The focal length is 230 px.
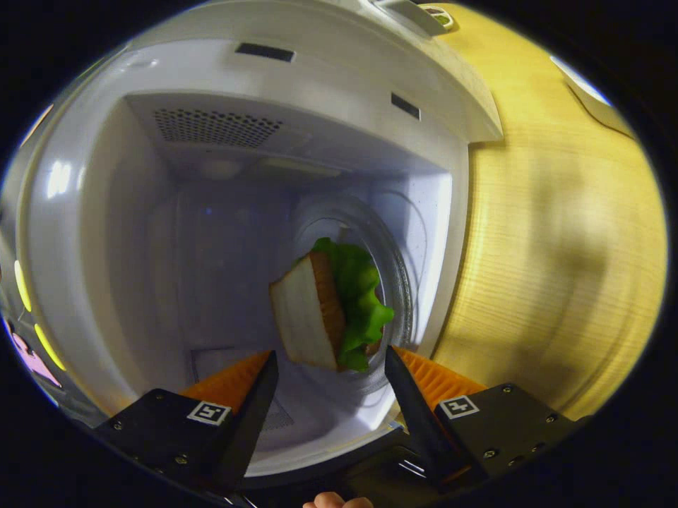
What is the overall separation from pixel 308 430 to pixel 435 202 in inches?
10.01

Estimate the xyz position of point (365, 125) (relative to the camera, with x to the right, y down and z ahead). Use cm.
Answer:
(1.2, -6.4, 8.5)

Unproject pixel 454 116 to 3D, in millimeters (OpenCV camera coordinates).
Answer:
(73, -96, 102)

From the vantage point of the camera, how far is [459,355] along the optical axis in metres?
0.160

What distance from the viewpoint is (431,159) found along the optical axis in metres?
0.113

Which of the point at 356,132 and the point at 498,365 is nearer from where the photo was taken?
the point at 356,132

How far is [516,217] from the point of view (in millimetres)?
127

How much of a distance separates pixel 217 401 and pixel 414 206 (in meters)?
0.172

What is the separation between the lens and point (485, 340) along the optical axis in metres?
0.144

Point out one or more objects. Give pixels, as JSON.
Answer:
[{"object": "glass turntable", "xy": [401, 282]}]

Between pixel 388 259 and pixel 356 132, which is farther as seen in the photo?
pixel 388 259

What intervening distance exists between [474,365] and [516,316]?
6.1 cm

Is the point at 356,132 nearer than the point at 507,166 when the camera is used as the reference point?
Yes

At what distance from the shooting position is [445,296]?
0.494 feet

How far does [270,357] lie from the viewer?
0.412 feet

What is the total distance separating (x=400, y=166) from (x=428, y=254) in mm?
68

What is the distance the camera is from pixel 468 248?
16.1 centimetres

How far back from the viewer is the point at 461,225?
0.144m
